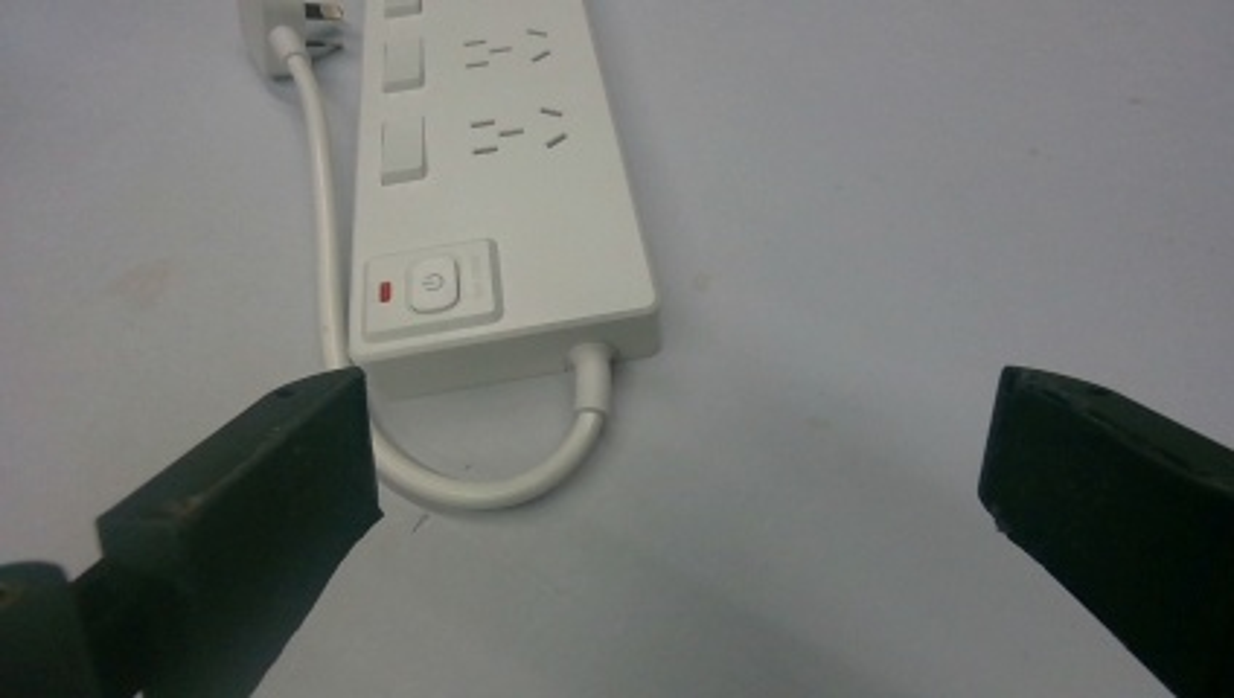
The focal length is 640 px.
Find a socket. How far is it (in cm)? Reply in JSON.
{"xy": [502, 269], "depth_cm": 18.1}
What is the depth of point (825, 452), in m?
0.176
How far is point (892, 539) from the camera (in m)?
0.164
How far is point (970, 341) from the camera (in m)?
0.192
